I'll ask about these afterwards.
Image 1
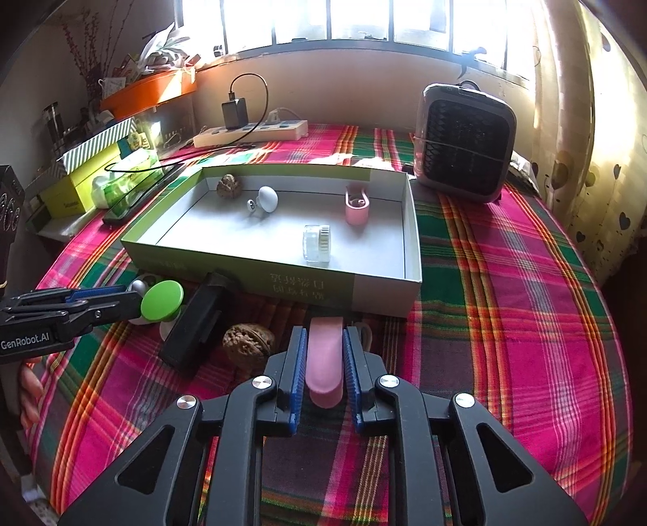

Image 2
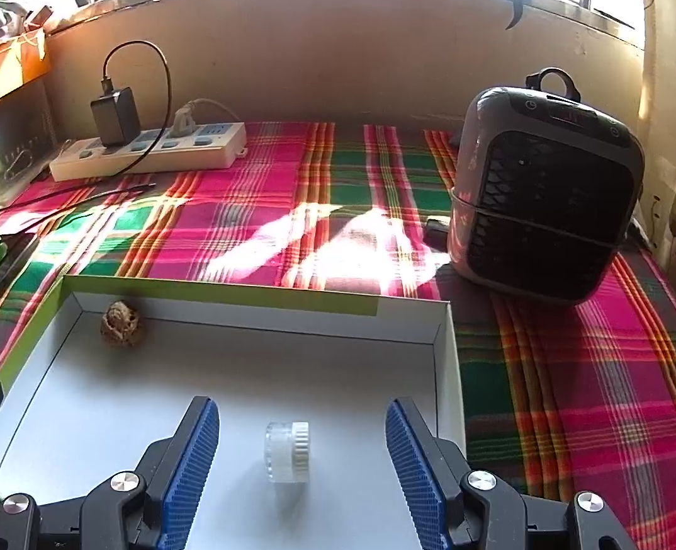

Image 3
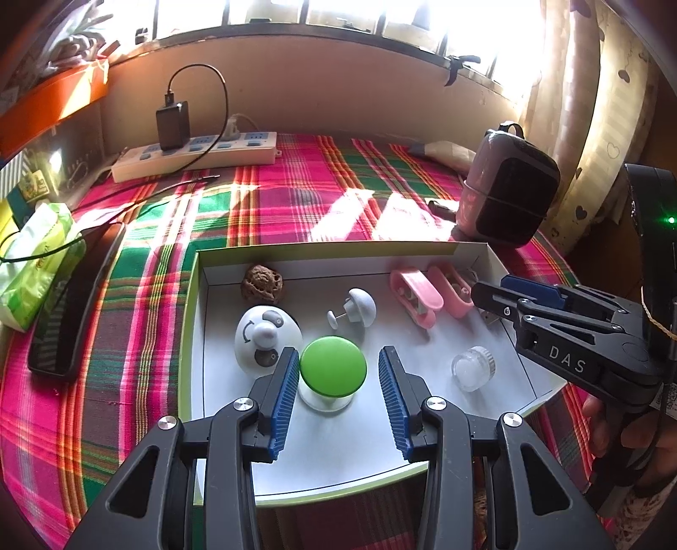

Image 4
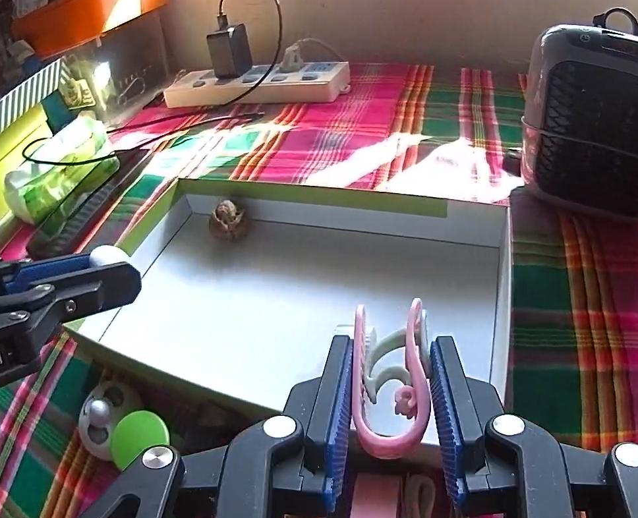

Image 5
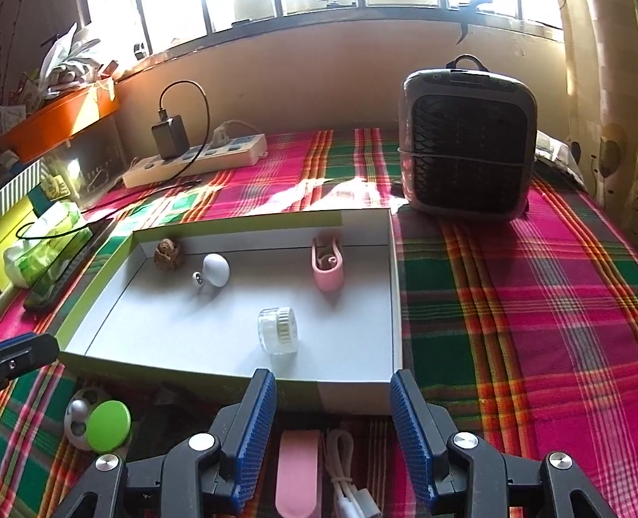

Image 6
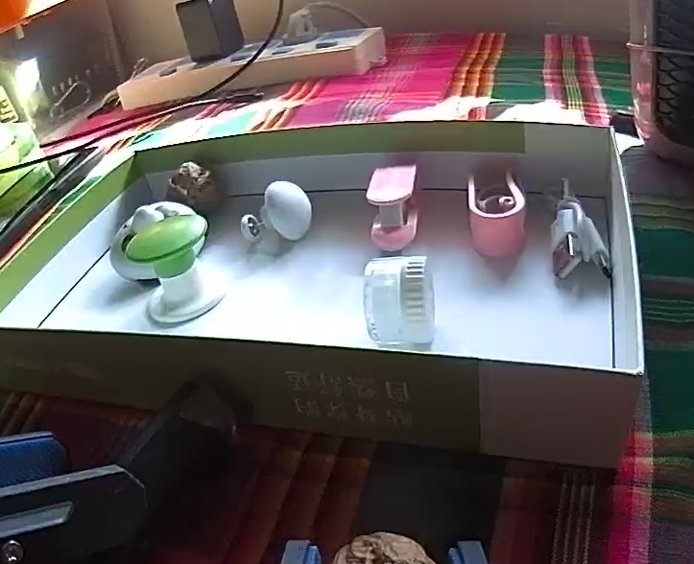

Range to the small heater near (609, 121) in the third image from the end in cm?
18.9 cm
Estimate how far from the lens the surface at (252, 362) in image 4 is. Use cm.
21.4 cm
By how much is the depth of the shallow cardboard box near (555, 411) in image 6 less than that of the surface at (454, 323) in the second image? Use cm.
10.3 cm
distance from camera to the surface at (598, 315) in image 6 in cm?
18.2 cm
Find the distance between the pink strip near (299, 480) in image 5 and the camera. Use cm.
11.5 cm
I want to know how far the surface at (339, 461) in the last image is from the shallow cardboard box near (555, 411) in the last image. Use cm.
6.1 cm
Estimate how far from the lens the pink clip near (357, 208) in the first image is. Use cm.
20.8 cm
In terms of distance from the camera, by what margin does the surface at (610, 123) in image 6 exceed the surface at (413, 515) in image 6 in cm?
16.9 cm
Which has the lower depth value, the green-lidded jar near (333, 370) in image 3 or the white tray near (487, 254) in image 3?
The green-lidded jar
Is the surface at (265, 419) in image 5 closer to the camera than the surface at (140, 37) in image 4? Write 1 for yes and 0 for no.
1
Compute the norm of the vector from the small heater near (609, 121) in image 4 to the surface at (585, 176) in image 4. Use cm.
4.3 cm
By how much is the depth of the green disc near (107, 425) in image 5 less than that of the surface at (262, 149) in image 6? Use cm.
14.8 cm
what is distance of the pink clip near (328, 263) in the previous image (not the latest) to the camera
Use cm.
23.6 cm
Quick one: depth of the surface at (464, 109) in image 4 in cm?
38.6 cm
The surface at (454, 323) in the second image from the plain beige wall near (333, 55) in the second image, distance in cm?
38.7 cm
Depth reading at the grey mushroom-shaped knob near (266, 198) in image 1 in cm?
22.4 cm
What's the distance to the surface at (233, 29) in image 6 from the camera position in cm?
51.8 cm
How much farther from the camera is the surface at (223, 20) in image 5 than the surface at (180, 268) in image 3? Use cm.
29.9 cm
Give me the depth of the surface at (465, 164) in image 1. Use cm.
22.2 cm
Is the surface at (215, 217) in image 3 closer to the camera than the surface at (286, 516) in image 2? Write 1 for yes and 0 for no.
0
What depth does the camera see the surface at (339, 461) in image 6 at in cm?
15.6 cm
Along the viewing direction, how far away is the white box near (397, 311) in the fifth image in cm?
18.0 cm
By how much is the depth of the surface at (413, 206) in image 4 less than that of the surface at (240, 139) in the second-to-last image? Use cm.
24.8 cm
